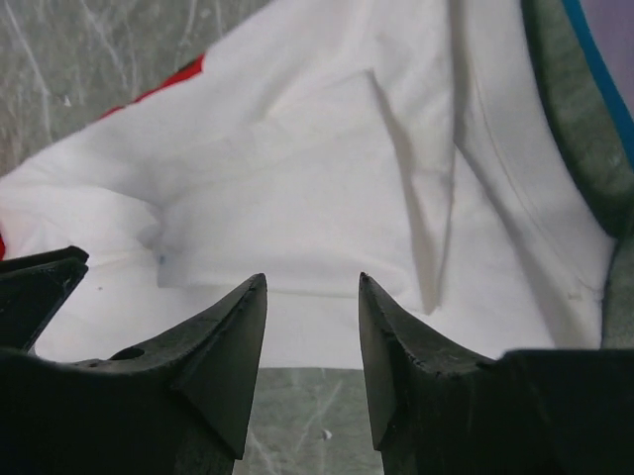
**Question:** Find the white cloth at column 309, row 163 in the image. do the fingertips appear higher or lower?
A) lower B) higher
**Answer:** A

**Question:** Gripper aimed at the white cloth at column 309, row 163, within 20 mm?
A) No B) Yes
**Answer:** A

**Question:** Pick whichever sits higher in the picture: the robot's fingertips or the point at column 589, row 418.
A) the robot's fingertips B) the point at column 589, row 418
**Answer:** A

